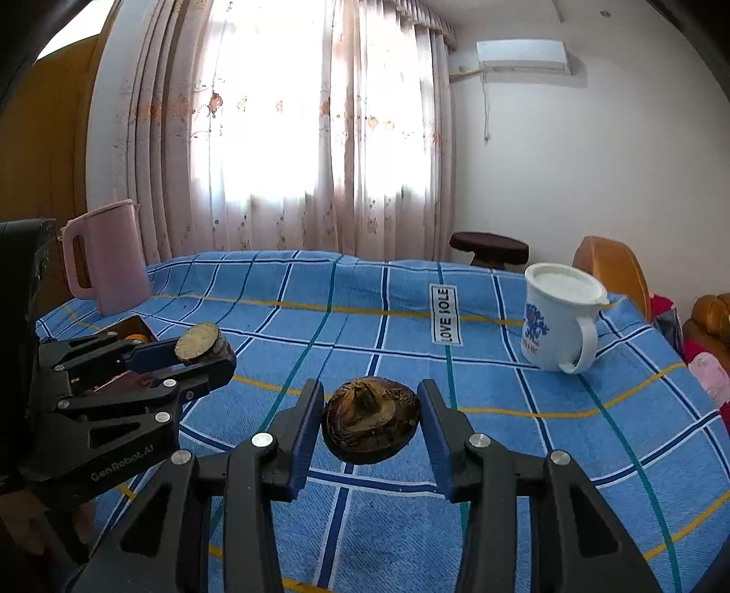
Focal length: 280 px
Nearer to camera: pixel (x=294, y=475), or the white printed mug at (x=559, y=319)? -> Pixel (x=294, y=475)
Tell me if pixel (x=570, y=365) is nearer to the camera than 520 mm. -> Yes
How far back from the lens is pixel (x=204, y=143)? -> 866 mm
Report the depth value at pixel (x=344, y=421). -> 101 mm
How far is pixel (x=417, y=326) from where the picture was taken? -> 344 mm
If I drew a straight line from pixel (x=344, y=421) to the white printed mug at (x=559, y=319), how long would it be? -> 234 mm
